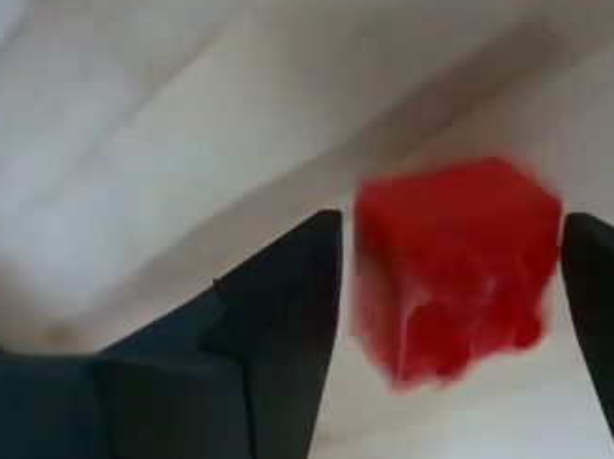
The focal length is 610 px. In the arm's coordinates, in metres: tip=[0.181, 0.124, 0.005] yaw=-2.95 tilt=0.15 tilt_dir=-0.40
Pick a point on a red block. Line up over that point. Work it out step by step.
Red block: pixel (456, 271)
Where the gripper would land: (453, 245)
Offset right in the picture ≈ 0.001 m
Offset up in the picture ≈ 0.000 m
Picture right, in the arm's axes = (cos(yaw), sin(yaw)) = (cos(-2.95), sin(-2.95)) = (-0.982, -0.190)
Picture up, in the arm's axes = (-sin(yaw), cos(yaw)) = (0.190, -0.982)
Move = offset right × picture right + offset up × picture up = 0.001 × (-0.982, -0.190) + 0.000 × (0.190, -0.982) = (-0.001, 0.000) m
Goal = tip + move = (0.181, 0.124) + (-0.001, 0.000) = (0.180, 0.124) m
Distance to move = √((-0.001)² + 0.000²) = 0.001 m
Lined up before moving (within 0.02 m)? 0.001 < 0.02, so yes
